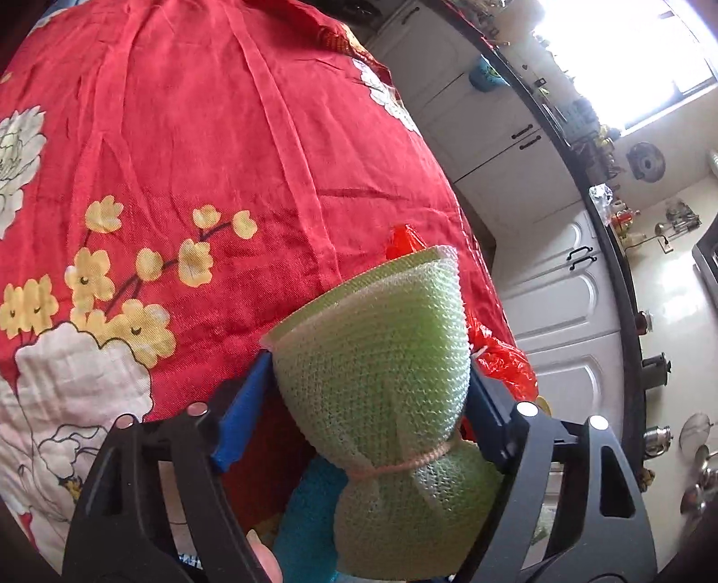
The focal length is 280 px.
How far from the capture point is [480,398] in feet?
0.270

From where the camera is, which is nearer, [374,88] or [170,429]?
[170,429]

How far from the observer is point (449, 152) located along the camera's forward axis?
4.077 ft

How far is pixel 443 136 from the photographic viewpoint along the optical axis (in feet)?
3.911

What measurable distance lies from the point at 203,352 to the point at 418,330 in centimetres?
9.1

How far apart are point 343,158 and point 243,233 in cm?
10.1

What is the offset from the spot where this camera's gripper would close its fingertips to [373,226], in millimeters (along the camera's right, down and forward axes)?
(10, -76, 58)

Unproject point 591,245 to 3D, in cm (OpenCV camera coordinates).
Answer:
(92.9, -16.3, 80.4)

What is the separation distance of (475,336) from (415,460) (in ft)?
0.286

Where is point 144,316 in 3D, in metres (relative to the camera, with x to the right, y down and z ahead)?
(-0.093, 0.013, 0.093)

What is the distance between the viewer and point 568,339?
0.664m

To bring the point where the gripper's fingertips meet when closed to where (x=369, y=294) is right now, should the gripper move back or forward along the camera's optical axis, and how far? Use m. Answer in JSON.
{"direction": "back", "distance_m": 0.039}

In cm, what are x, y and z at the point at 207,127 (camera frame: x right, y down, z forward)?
(-9.4, -9.9, 13.3)

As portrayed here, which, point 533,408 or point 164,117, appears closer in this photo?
point 533,408

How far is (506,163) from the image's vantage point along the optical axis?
3.663 feet

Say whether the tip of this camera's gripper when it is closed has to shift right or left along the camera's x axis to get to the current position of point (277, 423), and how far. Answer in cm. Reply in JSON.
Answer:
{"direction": "left", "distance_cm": 3.9}

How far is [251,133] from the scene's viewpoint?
0.151 meters

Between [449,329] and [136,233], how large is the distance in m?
0.141

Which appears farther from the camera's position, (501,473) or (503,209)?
(503,209)

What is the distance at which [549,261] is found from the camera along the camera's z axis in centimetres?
97.6

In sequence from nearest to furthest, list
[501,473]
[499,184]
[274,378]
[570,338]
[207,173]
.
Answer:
[501,473] < [274,378] < [207,173] < [570,338] < [499,184]

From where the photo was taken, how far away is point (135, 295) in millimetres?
92

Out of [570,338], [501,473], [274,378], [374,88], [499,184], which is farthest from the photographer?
[499,184]

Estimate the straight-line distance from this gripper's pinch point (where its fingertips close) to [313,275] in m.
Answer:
0.051

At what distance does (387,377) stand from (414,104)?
4.686 ft

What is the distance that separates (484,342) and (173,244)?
0.167m

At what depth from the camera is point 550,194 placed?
42.65 inches
